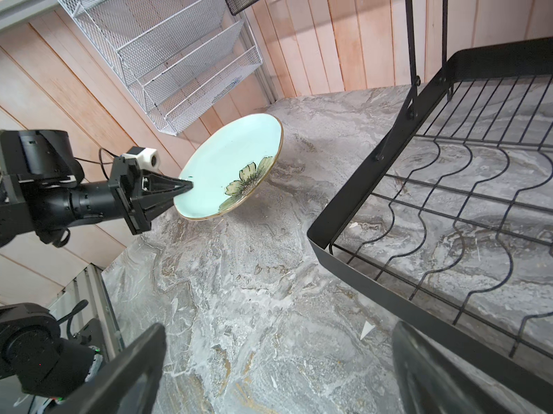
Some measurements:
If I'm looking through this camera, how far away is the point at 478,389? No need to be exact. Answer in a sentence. The camera is 6 centimetres from the point at 478,389.
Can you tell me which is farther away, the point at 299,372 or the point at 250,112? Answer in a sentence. My answer is the point at 250,112.
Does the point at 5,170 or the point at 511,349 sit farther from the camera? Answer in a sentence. The point at 5,170 sits farther back.
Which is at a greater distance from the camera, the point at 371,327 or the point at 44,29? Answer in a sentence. That's the point at 44,29.
